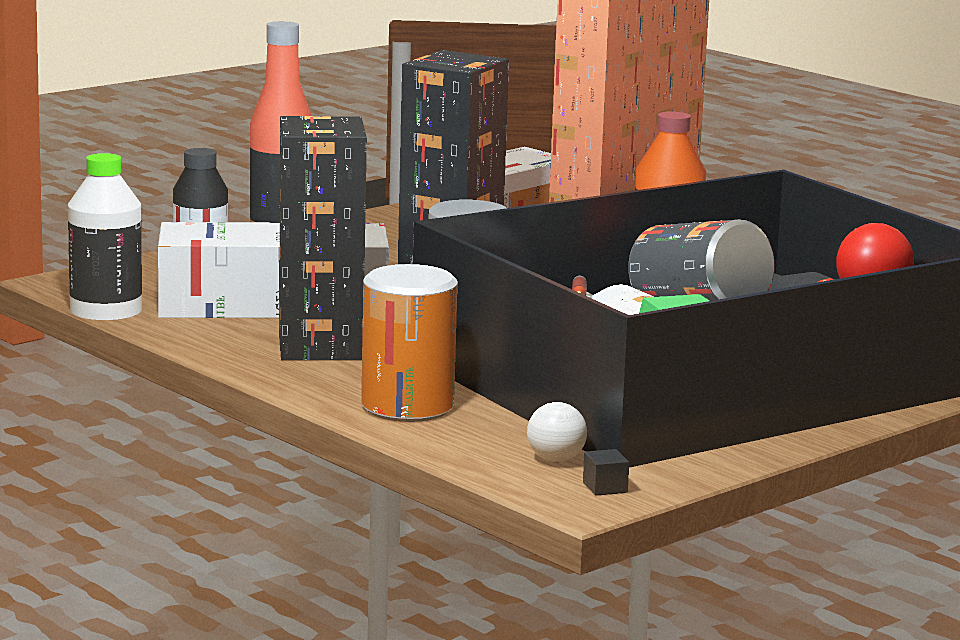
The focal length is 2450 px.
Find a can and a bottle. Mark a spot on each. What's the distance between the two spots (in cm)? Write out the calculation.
Can: at (702, 260), depth ≈ 199.8 cm
Bottle: at (105, 244), depth ≈ 213.6 cm
Offset across the image ≈ 50.7 cm
Depth offset = 213.6 − 199.8 = 13.8 cm
Straight-line distance = √(offset across the image² + depth offset²) = √(50.7² + 13.8²) = 52.5 cm
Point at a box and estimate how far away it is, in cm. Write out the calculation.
Position in the image: (322, 237)
Edges: (321, 360), (323, 116)
Span in pixels = √((323 − 321)² + (360 − 116)²) = 244 px
True span ≈ 20.5 cm
Depth = focal length × true span / span in pixels = 2450 × 20.5 / 244 = 205.8 cm
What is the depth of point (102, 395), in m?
4.59
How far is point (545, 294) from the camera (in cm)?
189.7
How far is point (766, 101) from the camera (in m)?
7.23
